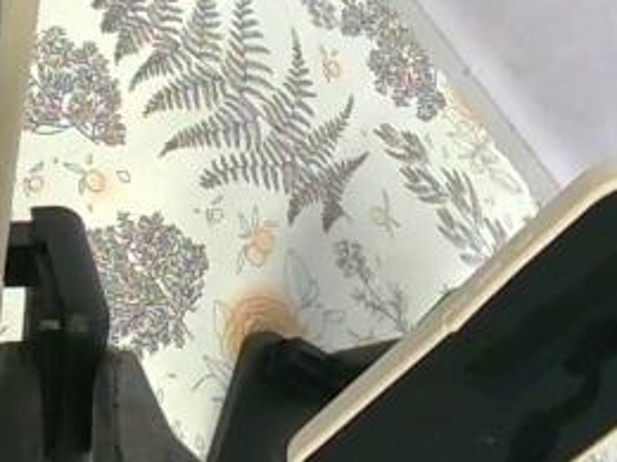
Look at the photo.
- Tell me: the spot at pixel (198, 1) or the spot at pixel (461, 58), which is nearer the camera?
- the spot at pixel (198, 1)
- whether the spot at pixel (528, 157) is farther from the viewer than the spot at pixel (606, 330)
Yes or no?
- yes
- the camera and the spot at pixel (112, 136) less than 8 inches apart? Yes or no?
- no
